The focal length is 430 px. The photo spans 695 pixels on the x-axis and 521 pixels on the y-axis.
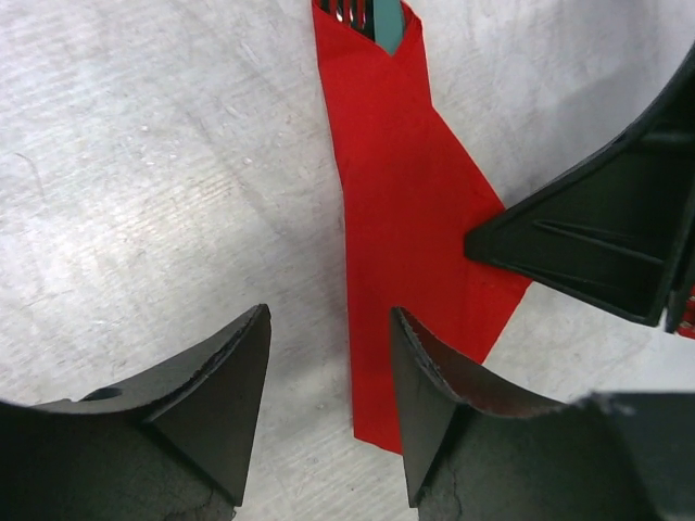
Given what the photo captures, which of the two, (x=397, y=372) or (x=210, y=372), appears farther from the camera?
(x=397, y=372)

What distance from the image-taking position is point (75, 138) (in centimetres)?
16.9

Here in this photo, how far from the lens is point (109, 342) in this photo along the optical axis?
178mm

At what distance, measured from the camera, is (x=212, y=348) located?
10.1 cm

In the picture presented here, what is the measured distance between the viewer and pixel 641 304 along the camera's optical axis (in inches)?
5.94

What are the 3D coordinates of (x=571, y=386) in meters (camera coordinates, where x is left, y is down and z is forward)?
(-0.124, 0.067, 0.232)

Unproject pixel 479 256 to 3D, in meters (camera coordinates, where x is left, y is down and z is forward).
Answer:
(-0.062, -0.004, 0.197)

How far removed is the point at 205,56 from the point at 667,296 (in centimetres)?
19.7

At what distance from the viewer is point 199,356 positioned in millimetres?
96

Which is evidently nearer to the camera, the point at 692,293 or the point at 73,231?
the point at 692,293

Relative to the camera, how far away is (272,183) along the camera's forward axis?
0.188 meters

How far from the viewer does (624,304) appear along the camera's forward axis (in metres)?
0.154

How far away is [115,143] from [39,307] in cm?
7.3

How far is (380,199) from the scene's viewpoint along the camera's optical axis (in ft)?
0.641

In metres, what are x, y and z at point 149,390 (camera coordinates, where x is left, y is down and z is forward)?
(0.035, 0.022, 0.076)

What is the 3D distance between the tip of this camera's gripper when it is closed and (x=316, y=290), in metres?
0.048

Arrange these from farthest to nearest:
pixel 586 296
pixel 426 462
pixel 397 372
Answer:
pixel 586 296
pixel 397 372
pixel 426 462

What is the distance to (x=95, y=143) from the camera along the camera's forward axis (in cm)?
17.1

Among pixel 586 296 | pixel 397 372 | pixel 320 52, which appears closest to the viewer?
pixel 397 372

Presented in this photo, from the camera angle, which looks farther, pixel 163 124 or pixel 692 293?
pixel 163 124

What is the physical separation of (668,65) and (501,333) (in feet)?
0.562

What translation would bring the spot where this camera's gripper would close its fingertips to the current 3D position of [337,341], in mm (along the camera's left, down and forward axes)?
(-1, 19, 51)

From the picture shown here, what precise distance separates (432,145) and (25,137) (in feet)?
0.555

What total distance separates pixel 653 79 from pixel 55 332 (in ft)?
1.036

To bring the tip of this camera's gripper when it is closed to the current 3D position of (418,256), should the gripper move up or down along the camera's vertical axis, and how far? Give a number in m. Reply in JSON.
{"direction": "up", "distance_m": 0.021}

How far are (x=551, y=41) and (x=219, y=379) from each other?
0.733 ft

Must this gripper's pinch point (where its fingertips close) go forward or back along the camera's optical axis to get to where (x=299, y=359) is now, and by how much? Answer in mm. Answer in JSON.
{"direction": "forward", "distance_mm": 48}
